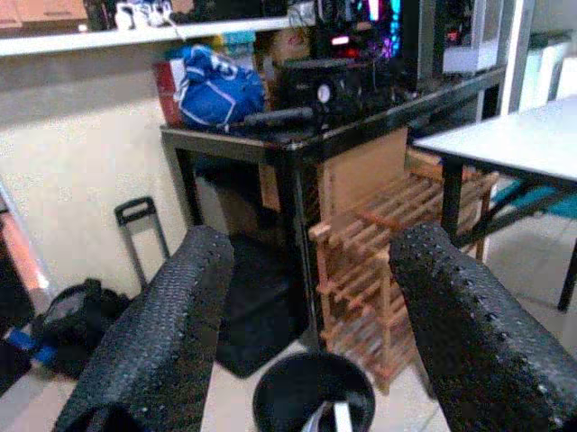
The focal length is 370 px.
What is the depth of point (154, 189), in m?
1.311
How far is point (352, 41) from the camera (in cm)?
120.3
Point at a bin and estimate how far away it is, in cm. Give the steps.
Pixel: (312, 397)
Opposite edges: (254, 391), (373, 391)
Size in pixels = 373 - 254 = 119 px
Real size ≈ 24.9 cm
Depth = focal length · real size / size in pixels = 370 · 24.9 / 119 = 77.4 cm
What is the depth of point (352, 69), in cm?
108.8
